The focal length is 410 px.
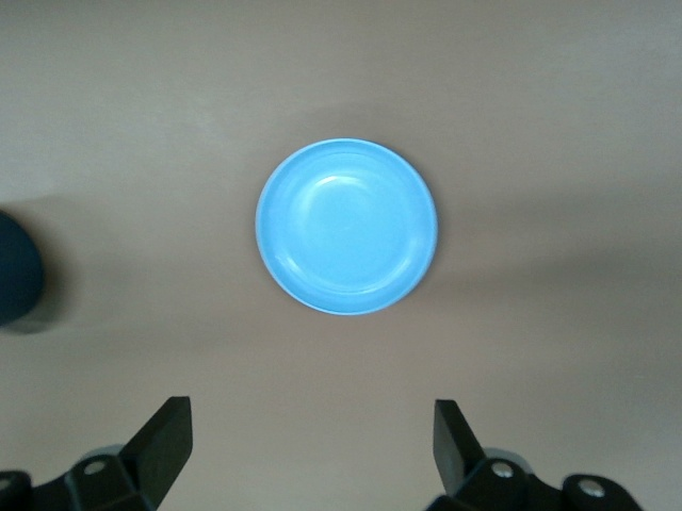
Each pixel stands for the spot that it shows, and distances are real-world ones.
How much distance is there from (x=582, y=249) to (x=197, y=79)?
1.531 feet

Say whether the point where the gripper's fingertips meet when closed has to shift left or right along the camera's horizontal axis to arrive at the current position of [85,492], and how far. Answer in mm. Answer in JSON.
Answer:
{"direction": "left", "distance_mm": 50}

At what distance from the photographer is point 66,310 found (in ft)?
1.801

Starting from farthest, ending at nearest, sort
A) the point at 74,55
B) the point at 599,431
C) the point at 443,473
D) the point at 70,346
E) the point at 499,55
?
the point at 70,346, the point at 599,431, the point at 74,55, the point at 499,55, the point at 443,473

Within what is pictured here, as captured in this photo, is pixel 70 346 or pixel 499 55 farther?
pixel 70 346

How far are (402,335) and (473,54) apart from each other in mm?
320

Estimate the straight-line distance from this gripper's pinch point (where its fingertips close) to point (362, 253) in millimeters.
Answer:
317

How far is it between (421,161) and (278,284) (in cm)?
22.1

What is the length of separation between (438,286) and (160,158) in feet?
1.180

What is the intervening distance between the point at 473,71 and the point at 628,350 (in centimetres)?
36.2

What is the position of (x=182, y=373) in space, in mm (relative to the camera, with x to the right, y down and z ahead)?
(-216, 156, 552)

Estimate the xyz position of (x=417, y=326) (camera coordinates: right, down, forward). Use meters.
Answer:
(0.088, 0.083, 0.496)

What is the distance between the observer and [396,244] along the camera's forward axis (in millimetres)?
464

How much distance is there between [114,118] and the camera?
477 millimetres

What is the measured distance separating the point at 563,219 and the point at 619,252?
0.240 feet

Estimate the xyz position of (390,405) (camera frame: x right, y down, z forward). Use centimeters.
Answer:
(6.0, 18.9, 52.6)

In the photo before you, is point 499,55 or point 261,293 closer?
point 499,55

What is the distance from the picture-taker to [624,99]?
413 millimetres

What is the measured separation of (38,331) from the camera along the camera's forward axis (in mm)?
562

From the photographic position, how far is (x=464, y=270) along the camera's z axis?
473 millimetres

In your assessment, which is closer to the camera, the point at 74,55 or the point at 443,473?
the point at 443,473

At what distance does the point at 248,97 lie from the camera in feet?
1.491

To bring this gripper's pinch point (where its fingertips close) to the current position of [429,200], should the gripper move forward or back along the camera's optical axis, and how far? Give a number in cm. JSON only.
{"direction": "forward", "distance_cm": 27.6}

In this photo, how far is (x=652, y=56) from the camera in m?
0.401

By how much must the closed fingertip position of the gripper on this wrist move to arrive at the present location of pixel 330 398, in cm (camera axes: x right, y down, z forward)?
(-0.6, 12.4, 37.1)

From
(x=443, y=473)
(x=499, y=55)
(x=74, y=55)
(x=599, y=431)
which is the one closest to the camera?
(x=443, y=473)

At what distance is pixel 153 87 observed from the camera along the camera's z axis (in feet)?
1.520
